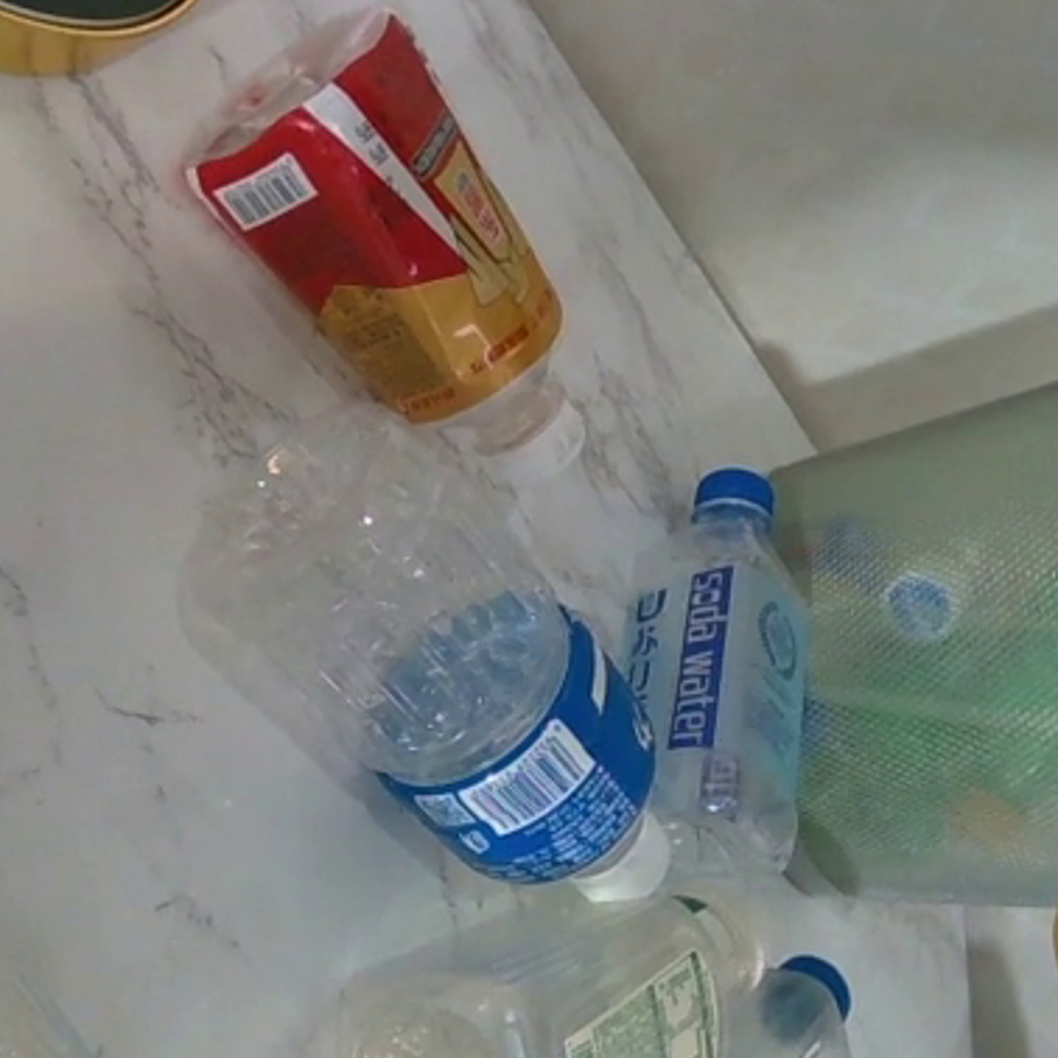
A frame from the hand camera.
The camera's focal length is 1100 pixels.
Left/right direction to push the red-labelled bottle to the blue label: right.
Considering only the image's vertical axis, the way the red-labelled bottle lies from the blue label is up.
